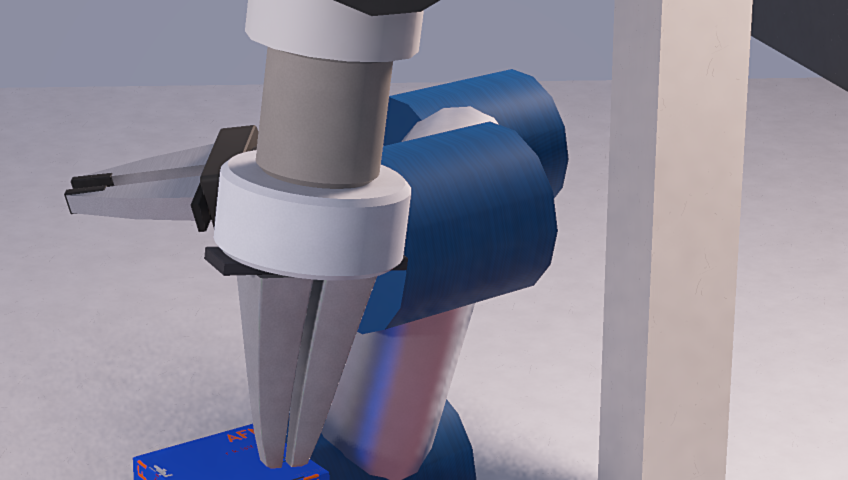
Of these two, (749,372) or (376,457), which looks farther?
(749,372)

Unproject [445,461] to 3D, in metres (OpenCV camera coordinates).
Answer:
(0.013, 0.131, 1.363)

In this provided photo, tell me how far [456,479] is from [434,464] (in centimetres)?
2.0

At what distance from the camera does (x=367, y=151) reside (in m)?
0.96

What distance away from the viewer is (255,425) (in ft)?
3.31

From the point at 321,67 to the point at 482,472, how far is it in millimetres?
2784

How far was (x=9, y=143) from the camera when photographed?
5266 mm

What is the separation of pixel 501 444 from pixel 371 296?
101.21 inches

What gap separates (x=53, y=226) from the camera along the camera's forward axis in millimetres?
4750

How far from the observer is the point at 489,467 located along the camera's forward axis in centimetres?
370.4

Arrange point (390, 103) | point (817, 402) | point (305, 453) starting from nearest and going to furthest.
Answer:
point (305, 453)
point (390, 103)
point (817, 402)

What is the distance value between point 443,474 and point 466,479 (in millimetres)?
18

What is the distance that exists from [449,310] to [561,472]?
2460 millimetres

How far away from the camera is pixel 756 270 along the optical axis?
4.54 meters

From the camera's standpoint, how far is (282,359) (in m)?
0.99

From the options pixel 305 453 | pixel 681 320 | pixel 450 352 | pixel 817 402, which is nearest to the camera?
pixel 305 453

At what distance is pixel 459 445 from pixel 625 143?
187.5 centimetres

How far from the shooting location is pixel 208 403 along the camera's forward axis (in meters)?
3.93

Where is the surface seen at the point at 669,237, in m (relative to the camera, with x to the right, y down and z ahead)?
(0.318, -0.003, 2.993)

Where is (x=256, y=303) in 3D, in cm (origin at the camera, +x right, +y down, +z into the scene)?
(-7.1, 2.7, 97.7)

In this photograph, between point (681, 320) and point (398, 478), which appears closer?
point (398, 478)

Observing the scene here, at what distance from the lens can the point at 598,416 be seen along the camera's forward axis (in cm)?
388.9

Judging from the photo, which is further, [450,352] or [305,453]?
[450,352]
